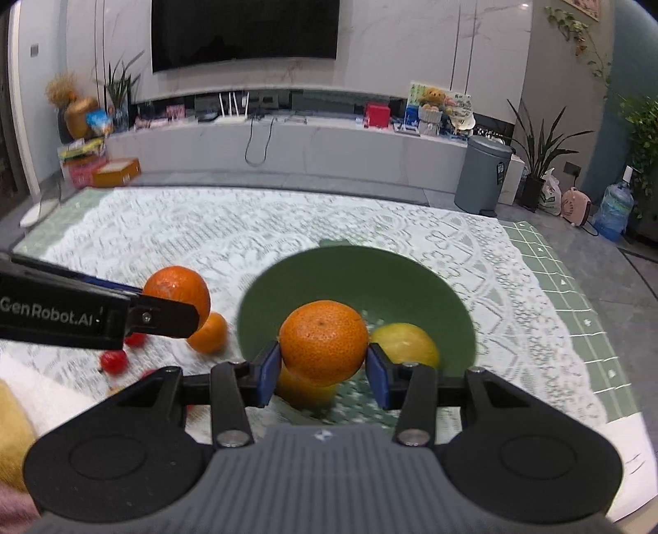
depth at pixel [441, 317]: 28.2 centimetres
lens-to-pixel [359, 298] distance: 34.3 centimetres
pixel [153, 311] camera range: 11.5 centimetres
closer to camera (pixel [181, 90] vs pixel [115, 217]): pixel [115, 217]
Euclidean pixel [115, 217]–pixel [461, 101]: 189.3 centimetres
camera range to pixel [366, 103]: 173.9 centimetres
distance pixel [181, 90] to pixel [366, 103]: 127.4 centimetres
